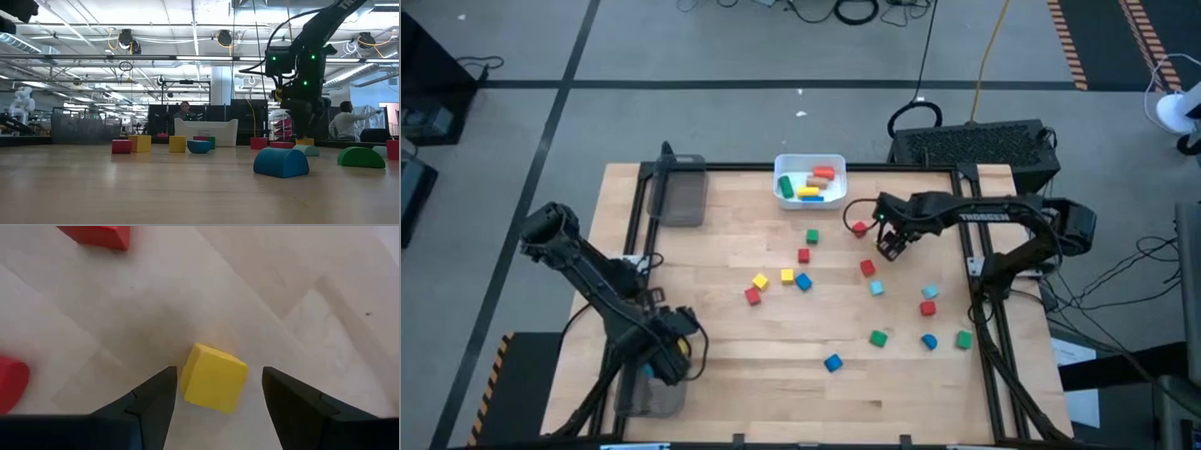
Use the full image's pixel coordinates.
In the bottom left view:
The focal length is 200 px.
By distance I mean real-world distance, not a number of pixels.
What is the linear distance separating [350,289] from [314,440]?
13.4 centimetres

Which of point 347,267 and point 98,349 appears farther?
point 347,267

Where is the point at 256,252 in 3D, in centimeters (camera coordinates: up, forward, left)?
(5.9, 13.5, -3.8)

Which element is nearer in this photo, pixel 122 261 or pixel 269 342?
pixel 122 261

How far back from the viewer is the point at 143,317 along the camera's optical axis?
0.423 feet

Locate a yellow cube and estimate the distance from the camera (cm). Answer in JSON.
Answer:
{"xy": [213, 378], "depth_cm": 11.0}

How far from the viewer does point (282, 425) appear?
0.275 feet

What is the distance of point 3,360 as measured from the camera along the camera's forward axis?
10.4cm

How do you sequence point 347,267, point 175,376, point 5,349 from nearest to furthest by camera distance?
1. point 175,376
2. point 5,349
3. point 347,267

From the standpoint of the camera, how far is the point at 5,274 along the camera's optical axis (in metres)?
0.114

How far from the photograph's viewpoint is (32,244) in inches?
4.50

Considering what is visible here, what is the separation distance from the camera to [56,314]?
121mm

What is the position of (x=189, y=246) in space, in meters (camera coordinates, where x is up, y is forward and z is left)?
(0.059, 0.128, 0.007)

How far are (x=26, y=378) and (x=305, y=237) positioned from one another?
19.8 centimetres

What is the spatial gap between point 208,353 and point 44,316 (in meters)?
0.100

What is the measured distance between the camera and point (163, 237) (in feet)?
0.410

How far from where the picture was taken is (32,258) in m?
0.115

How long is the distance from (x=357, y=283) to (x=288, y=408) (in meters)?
0.130
